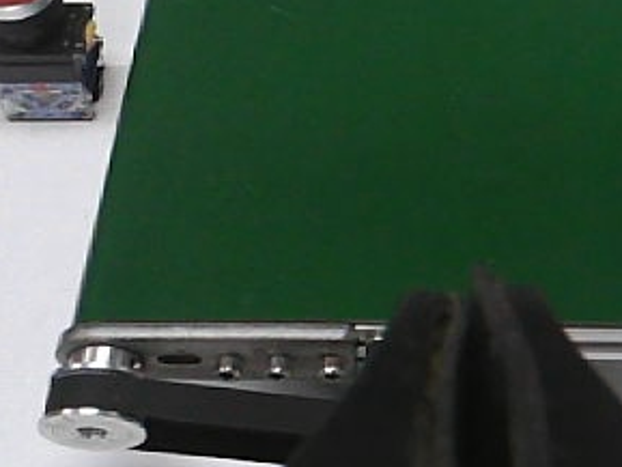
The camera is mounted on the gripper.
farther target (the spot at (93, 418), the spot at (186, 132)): the spot at (186, 132)
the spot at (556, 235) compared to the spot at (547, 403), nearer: the spot at (547, 403)
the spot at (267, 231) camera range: 31.6 cm
